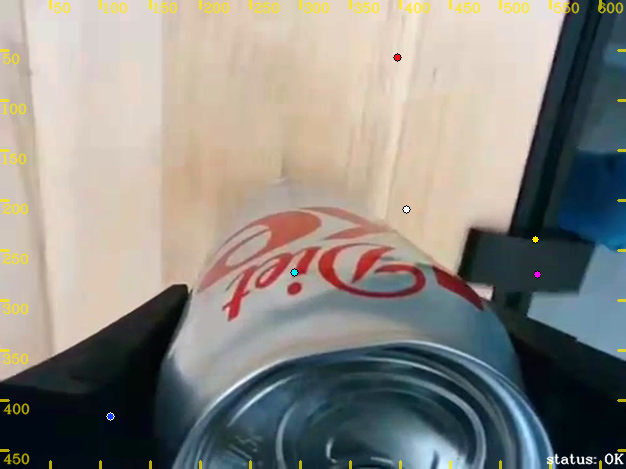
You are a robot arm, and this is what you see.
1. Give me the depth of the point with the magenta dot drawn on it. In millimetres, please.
Roughly 204 millimetres
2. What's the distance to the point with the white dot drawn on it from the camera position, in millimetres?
Roughly 190 millimetres
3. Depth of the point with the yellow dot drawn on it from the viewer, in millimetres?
Roughly 197 millimetres
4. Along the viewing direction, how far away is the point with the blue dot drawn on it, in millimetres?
Roughly 61 millimetres
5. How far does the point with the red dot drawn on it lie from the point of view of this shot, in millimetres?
Roughly 170 millimetres
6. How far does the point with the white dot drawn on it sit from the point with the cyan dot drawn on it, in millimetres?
Roughly 118 millimetres
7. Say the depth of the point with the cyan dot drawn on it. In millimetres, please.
Roughly 82 millimetres
